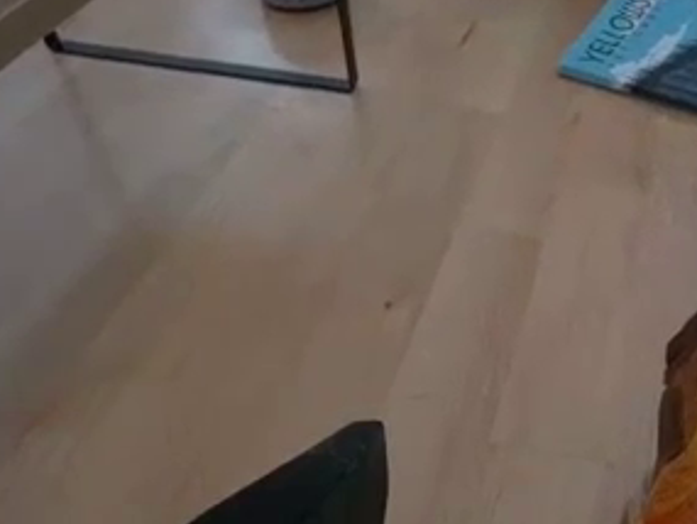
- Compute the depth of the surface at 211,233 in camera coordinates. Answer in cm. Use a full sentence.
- The surface at 211,233 has a depth from the camera of 39.9 cm.
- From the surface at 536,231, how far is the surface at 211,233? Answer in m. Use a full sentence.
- distance from the surface at 536,231 to the surface at 211,233 is roughly 0.154 m
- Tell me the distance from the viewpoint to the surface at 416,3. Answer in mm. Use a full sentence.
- The depth of the surface at 416,3 is 552 mm.
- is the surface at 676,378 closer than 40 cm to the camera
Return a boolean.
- True
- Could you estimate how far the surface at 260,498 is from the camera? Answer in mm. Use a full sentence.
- The z-distance from the camera to the surface at 260,498 is 83 mm.
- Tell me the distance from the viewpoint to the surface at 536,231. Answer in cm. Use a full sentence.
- The surface at 536,231 sits 37.2 cm from the camera.
